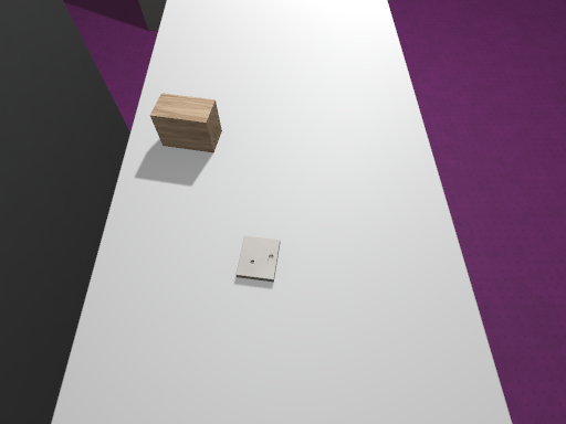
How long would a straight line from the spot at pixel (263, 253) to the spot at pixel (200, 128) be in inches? 8.9
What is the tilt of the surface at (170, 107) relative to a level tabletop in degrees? 0
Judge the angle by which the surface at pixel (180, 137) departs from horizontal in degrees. 90
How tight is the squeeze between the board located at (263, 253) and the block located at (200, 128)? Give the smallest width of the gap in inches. 7.0
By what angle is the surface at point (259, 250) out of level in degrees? 0
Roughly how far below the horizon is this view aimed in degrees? 58
